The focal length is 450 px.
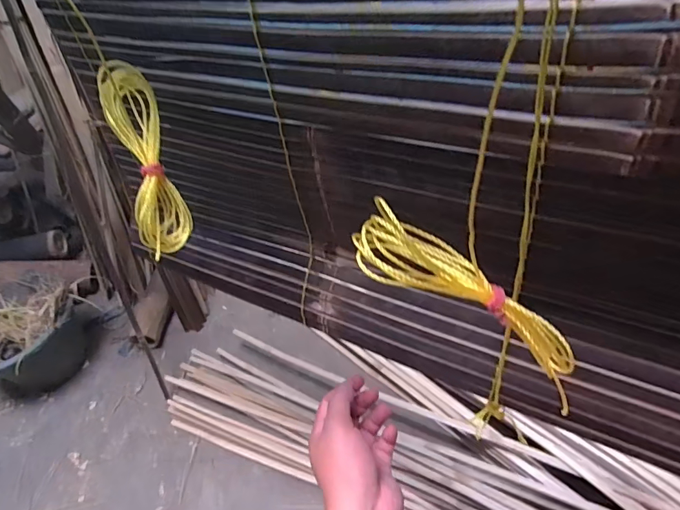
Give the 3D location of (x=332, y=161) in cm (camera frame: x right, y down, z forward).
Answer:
(-0.6, -6.3, 30.7)

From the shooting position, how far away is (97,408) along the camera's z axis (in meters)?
0.922

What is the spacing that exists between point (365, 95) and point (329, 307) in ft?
0.618

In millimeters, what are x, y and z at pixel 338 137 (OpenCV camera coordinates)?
(-2, -75, 290)

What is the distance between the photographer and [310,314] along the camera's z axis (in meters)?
0.400

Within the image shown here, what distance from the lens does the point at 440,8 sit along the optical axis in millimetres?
206

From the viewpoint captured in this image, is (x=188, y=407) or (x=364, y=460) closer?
(x=364, y=460)

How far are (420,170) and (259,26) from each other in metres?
0.125

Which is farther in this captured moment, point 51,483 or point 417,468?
point 51,483

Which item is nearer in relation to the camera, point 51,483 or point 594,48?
point 594,48

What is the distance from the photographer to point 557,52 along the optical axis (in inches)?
7.66

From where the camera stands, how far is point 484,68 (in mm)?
212

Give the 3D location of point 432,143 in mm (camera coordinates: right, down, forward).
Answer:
(50, -61, 253)

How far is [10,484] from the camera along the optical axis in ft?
2.686

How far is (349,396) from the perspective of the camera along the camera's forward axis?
43.3 cm

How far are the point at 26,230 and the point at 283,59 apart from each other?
1.408m

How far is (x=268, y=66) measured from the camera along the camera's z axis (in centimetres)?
27.4

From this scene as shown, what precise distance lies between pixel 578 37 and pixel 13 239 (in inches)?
61.04

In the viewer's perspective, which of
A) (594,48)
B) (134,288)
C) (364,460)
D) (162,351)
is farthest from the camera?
(134,288)

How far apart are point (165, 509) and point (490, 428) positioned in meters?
0.564

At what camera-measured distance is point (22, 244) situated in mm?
1328

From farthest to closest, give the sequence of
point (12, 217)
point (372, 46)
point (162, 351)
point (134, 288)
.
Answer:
point (12, 217) → point (134, 288) → point (162, 351) → point (372, 46)

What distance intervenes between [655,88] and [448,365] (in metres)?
0.226
